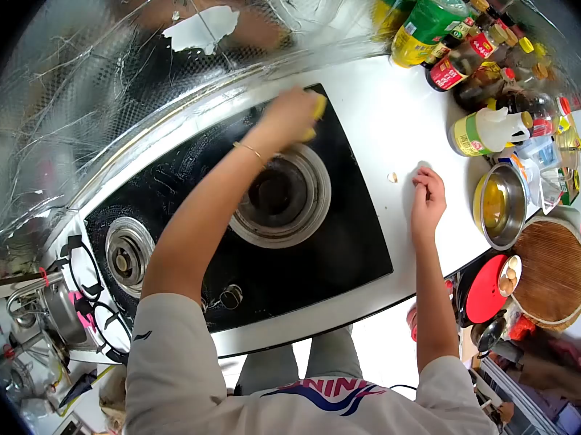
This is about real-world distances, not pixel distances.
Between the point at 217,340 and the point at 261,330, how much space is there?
0.115 m

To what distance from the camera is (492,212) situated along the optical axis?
1.251 ft

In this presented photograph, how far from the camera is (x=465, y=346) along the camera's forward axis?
45.64 inches

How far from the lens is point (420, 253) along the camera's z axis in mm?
361

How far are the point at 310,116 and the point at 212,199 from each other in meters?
0.220

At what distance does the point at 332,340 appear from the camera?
26.01 inches

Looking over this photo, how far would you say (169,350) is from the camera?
153 millimetres

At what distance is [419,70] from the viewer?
0.373 m

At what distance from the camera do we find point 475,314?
23.14 inches

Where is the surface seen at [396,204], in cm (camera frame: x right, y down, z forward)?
(21.0, -2.8, 40.8)

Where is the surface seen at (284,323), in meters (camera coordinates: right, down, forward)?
(-0.014, 0.224, 0.436)

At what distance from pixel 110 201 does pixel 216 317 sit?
407 millimetres

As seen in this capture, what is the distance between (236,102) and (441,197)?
447 mm

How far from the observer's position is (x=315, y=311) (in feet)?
1.415

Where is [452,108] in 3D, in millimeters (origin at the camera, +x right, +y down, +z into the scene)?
(379, -267, 379)

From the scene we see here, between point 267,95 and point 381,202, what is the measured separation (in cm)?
31.6

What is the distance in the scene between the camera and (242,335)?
0.446m
